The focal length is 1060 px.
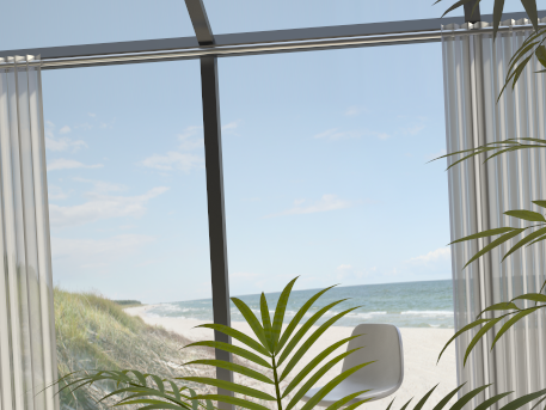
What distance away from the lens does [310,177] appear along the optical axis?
15719mm

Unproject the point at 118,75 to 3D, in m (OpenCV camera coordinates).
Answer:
(-2.18, -1.84, 15.43)

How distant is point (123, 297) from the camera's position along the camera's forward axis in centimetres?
1539

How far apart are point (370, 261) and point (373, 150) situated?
5.41 ft

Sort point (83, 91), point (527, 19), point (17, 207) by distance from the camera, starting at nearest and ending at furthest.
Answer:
point (527, 19) → point (17, 207) → point (83, 91)

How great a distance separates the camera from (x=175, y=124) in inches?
614

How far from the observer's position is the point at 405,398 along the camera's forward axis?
51.0ft

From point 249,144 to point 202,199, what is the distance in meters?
1.06

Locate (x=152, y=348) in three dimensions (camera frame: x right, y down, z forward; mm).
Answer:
(-1730, 2075, 15477)

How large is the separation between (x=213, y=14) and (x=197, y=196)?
266 centimetres

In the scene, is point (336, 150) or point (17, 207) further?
point (336, 150)

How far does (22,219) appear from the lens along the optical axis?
5.71 meters

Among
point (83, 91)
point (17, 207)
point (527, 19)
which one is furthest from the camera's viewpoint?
point (83, 91)

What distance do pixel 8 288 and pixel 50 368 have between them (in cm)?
47

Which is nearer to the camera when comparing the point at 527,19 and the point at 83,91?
the point at 527,19

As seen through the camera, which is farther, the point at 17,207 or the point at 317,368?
the point at 317,368

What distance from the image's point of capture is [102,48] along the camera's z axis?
18.7 ft

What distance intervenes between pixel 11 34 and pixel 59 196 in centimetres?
229

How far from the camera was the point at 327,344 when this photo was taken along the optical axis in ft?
51.5

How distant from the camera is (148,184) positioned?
50.9 ft

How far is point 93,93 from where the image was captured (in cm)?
1531

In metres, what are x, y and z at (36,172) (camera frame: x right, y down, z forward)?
(-1.22, -0.17, 5.66)

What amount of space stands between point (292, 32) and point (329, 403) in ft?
6.29
